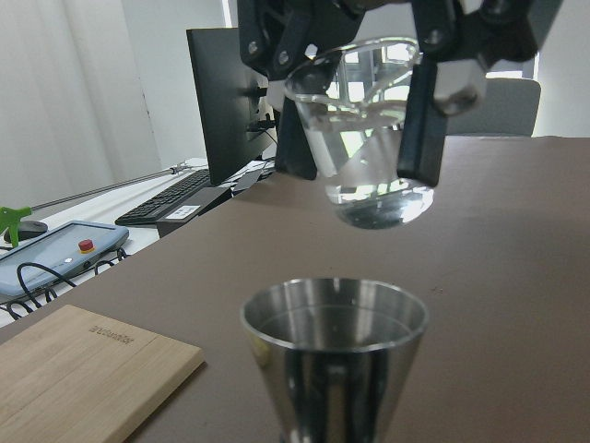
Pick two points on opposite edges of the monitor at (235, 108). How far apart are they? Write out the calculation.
Physical size ≈ 31.3 cm
Endpoints: (222, 29), (245, 165)
Size in the image = √((245 − 222)² + (165 − 29)²) = 138 px
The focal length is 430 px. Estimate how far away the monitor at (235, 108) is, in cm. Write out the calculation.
Depth = focal length × physical size / size in the image = 430 × 31.3 / 138 = 97.5 cm
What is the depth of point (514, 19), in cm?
12.5
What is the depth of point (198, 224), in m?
0.827
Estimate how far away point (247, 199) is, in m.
0.924
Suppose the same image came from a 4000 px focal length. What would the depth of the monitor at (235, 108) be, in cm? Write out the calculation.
Depth = focal length × physical size / size in the image = 4000 × 31.3 / 138 = 907.2 cm
